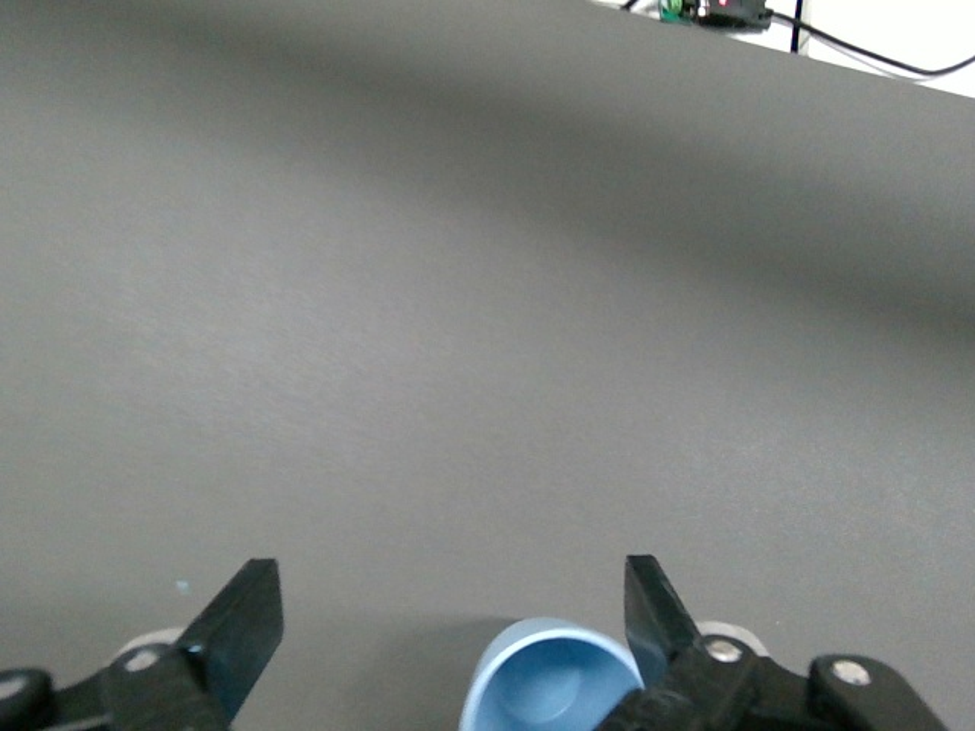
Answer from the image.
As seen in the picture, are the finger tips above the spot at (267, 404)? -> No.
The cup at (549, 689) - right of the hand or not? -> Yes
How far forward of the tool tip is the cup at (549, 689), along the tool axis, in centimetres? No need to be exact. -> Around 14 cm forward.
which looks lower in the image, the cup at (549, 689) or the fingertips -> The cup at (549, 689) is lower in the image.
